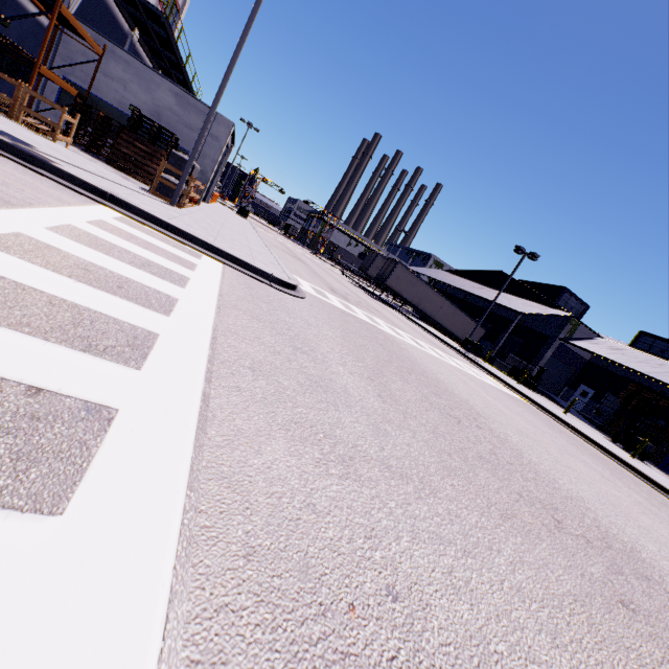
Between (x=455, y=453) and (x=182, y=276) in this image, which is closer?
(x=455, y=453)

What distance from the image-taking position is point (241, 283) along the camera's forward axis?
25.6ft

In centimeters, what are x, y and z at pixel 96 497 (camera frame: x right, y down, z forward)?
(-117, 80, 164)

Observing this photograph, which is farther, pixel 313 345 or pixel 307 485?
pixel 313 345

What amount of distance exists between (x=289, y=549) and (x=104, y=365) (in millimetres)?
1925

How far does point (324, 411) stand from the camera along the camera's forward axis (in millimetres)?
3883

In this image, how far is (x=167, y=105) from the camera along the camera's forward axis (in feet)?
57.7

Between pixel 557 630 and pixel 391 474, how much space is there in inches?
63.9

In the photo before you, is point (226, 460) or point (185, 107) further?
point (185, 107)

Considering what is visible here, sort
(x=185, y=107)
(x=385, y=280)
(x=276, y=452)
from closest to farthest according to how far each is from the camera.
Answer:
(x=276, y=452)
(x=185, y=107)
(x=385, y=280)

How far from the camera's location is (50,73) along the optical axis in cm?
1302

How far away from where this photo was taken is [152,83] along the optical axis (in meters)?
17.1

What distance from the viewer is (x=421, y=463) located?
397 centimetres

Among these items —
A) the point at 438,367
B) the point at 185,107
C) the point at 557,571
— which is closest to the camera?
the point at 557,571

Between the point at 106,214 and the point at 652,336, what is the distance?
152ft

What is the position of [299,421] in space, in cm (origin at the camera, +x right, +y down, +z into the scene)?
(-35, 88, 336)

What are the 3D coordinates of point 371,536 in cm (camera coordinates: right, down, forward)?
(27, 145, 240)

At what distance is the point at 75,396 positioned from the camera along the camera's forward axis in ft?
7.05

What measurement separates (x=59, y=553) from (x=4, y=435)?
74cm

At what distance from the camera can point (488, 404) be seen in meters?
10.7

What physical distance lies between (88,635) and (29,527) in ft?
1.68

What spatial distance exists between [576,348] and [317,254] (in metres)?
50.4

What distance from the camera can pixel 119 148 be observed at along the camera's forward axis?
15.5 metres
